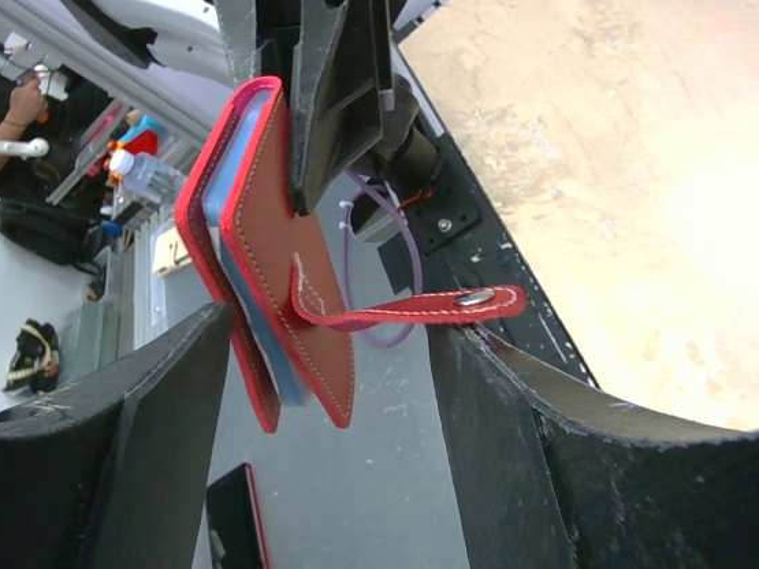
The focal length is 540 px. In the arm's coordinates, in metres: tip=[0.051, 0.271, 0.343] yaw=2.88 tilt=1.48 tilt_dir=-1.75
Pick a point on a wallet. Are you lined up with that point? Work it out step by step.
Wallet: pixel (261, 257)
Spot straight below the gripper: (646, 475)
Gap right in the image ≈ -0.006 m
Gap up in the image ≈ 0.012 m
Image right, in the arm's axes = (cos(yaw), sin(yaw)) = (cos(2.88), sin(2.88)) = (-0.966, 0.259)
Image up, in the arm's axes = (-sin(yaw), cos(yaw)) = (-0.259, -0.966)
Move = gap right × image right + gap up × image up = -0.006 × (-0.966, 0.259) + 0.012 × (-0.259, -0.966) = (0.003, -0.013) m
Goal = tip + move = (0.051, 0.271) + (0.003, -0.013) = (0.054, 0.258) m
Length of the move = √(0.003² + (-0.013)²) = 0.013 m
Lined up (within 0.02 m)? 0.013 < 0.02, so yes
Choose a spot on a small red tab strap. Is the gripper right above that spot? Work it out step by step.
Small red tab strap: pixel (468, 305)
Spot straight below the gripper: (646, 475)
Gap right in the image ≈ 0.038 m (as if seen from straight overhead; perspective puts the point's pixel left of the landing spot)
Gap up in the image ≈ -0.006 m (as if seen from straight overhead; perspective puts the point's pixel above the landing spot)
Image right, in the arm's axes = (cos(yaw), sin(yaw)) = (cos(2.88), sin(2.88)) = (-0.966, 0.259)
Image up, in the arm's axes = (-sin(yaw), cos(yaw)) = (-0.259, -0.966)
Move = gap right × image right + gap up × image up = 0.038 × (-0.966, 0.259) + (-0.006) × (-0.259, -0.966) = (-0.035, 0.016) m
Goal = tip + move = (0.051, 0.271) + (-0.035, 0.016) = (0.016, 0.287) m
Length of the move = √((-0.035)² + 0.016²) = 0.038 m
Lined up (within 0.02 m)? 0.038 ≥ 0.02, so no
